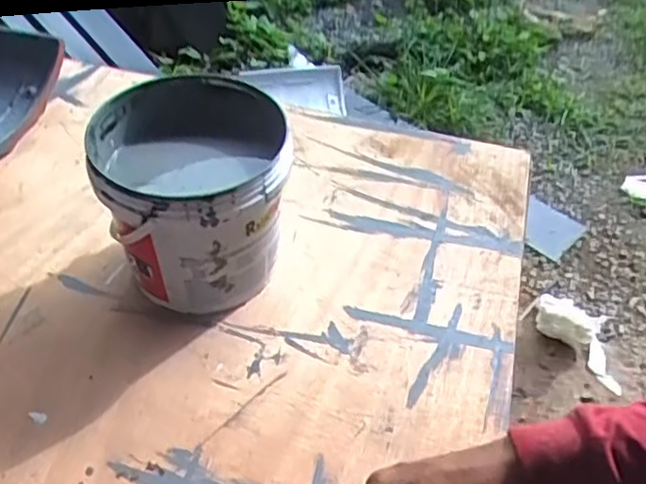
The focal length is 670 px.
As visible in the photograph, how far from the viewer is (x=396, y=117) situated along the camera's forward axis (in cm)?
233.8

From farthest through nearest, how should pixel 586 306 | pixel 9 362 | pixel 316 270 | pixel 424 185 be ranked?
pixel 586 306, pixel 424 185, pixel 316 270, pixel 9 362

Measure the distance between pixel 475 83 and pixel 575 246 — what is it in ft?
2.29

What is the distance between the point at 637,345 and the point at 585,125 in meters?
1.00

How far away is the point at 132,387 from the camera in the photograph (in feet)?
2.18

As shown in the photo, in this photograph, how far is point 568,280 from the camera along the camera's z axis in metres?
1.80

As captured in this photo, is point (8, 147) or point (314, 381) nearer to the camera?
point (314, 381)

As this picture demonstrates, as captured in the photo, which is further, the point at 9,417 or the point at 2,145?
the point at 2,145

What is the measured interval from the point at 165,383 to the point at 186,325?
7.1cm

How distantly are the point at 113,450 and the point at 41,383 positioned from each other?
0.11 meters

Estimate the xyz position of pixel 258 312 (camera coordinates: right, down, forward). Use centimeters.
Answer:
(-7.1, 7.7, 73.2)

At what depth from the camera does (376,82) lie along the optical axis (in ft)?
7.91

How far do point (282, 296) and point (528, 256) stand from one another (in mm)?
1286

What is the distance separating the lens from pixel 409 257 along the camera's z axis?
794mm

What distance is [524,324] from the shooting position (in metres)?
1.70

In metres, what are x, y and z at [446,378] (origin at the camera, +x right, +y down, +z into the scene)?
(0.126, 0.138, 0.678)

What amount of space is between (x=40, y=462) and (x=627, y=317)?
153.0 centimetres

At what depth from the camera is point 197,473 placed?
1.978ft

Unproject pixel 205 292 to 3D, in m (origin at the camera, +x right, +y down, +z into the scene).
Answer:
(-0.122, 0.053, 0.696)

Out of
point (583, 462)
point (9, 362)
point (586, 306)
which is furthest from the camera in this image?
point (586, 306)

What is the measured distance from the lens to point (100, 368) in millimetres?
677

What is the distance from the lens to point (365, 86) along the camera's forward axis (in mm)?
2440
